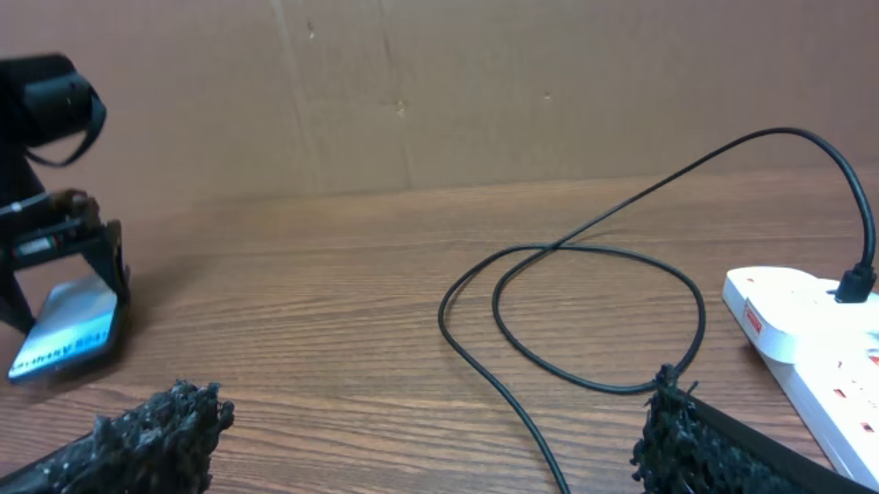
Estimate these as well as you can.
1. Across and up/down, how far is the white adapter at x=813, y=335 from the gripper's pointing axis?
Right by 22.0 cm, down by 8.4 cm.
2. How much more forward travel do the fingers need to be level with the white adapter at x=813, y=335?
14.2 cm.
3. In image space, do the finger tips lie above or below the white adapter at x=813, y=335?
Below.
